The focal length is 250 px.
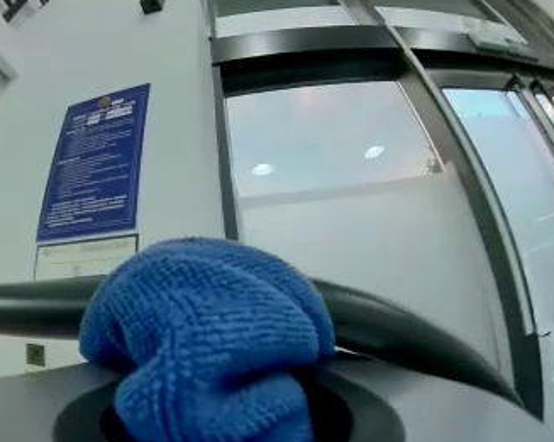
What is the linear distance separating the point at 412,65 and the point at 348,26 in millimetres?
377

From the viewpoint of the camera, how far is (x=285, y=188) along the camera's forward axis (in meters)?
0.932

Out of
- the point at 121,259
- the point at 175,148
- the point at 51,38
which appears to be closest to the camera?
the point at 121,259

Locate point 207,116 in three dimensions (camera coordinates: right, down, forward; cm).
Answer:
(-18.7, -29.1, 65.5)

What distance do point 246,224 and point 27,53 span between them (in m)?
1.455

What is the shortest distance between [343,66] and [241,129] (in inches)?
23.47

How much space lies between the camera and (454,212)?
885mm

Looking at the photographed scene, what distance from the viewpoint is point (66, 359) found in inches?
15.13

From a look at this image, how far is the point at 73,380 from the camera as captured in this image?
5.6 centimetres

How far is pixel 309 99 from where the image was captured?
3.609 ft

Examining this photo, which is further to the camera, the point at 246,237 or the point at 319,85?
the point at 319,85

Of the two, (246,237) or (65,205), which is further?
(246,237)

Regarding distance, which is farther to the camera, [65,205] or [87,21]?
[87,21]

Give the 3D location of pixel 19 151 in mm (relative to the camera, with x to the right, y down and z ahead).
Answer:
(-827, -226, 572)

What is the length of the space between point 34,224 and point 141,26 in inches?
32.66

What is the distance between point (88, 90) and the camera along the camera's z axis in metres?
0.640

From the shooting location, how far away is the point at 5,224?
48.7 cm

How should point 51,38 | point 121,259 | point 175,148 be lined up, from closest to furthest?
point 121,259, point 175,148, point 51,38

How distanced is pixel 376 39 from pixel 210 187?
3.755 feet

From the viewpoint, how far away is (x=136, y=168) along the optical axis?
0.536 meters

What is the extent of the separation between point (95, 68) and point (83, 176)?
1.570 feet

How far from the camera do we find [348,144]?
1012 mm

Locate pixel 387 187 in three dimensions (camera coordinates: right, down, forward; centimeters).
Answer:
(41.1, -12.4, 92.8)
